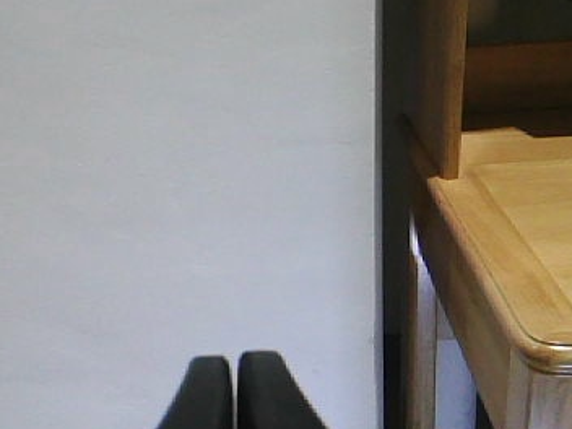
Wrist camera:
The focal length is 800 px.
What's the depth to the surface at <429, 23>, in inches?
~31.8in.

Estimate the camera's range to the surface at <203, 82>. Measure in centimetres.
~76.0cm.

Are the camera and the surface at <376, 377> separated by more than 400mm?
Yes.

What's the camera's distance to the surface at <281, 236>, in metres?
~0.825m.

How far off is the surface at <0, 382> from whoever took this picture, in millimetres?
~886mm.

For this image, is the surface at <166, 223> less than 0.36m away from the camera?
No.

